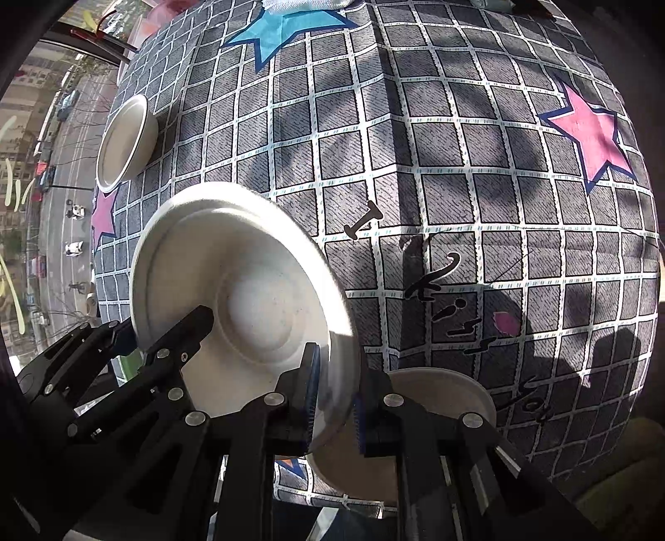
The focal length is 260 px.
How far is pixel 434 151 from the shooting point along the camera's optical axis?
17.3cm

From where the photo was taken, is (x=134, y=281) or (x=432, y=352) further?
(x=432, y=352)

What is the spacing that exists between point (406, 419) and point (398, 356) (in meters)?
0.131

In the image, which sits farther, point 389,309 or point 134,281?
point 389,309

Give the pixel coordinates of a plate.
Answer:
(440, 399)

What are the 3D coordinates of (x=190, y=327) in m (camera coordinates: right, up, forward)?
(-0.089, -0.027, 0.139)

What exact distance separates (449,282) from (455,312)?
0.025 metres

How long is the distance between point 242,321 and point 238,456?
0.415 ft

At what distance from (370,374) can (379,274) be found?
0.354 ft

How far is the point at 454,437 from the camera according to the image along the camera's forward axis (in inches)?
2.47

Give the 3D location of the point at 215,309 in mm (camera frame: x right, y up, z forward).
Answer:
(-87, -18, 172)

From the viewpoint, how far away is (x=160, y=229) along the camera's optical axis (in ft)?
0.405

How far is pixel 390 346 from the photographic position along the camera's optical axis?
19.7cm

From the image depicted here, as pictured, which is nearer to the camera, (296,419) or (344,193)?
(296,419)

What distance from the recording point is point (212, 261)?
153 millimetres

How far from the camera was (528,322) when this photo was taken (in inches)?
6.56

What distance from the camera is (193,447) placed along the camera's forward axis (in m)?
0.052

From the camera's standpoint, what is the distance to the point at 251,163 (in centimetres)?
21.9
